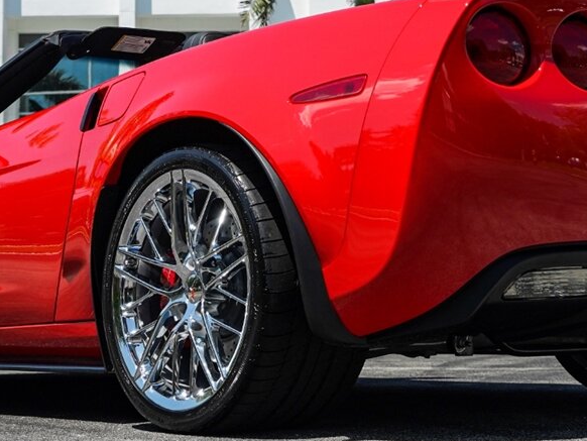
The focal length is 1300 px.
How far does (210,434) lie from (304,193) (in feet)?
2.34

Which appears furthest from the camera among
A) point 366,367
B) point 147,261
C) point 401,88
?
point 366,367

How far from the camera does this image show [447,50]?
306 cm

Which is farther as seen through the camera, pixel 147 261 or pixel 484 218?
pixel 147 261

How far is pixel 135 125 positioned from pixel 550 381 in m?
2.55

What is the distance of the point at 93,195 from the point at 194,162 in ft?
1.61

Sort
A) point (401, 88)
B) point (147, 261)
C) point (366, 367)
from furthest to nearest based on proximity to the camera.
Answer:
point (366, 367), point (147, 261), point (401, 88)

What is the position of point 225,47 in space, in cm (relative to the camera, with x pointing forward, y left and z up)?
(364, 19, 49)

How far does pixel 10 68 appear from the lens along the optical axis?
15.4ft

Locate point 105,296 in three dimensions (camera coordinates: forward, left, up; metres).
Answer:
(3.80, 0.55, -0.22)

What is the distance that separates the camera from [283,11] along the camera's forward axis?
117 ft

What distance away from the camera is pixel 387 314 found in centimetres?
314

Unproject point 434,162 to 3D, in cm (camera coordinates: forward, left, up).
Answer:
(303, -33, 13)

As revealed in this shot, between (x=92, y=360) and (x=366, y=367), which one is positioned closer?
(x=92, y=360)

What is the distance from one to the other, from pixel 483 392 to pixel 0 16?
3270cm

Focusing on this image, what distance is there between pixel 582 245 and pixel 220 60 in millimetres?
1137

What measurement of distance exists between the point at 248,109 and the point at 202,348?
25.8 inches

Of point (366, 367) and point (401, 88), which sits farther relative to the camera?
point (366, 367)

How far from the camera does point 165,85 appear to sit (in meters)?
3.76

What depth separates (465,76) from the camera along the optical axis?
307cm

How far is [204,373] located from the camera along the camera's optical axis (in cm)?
353

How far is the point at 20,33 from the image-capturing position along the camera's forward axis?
3767 cm

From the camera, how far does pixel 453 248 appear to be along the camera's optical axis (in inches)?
121
